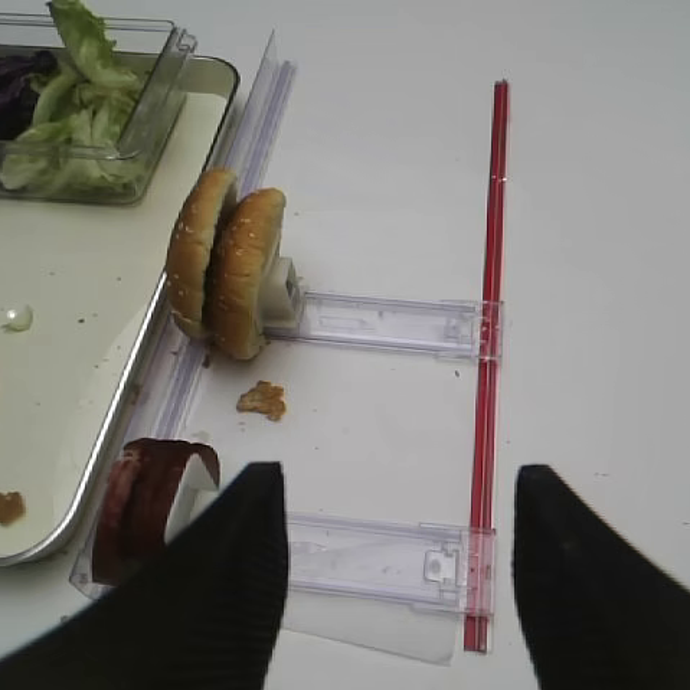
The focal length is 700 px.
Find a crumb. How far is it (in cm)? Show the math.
Location: (264, 399)
Edge pixels: (244, 394), (284, 404)
Size in pixels = √((284 − 244)² + (404 − 394)²) = 41 px
Real size ≈ 2.3 cm
Distance = focal length × real size / size in pixels = 700 × 2.3 / 41 = 39.3 cm
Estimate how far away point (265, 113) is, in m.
0.51
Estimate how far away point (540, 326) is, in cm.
40.3
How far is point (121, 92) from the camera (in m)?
0.48
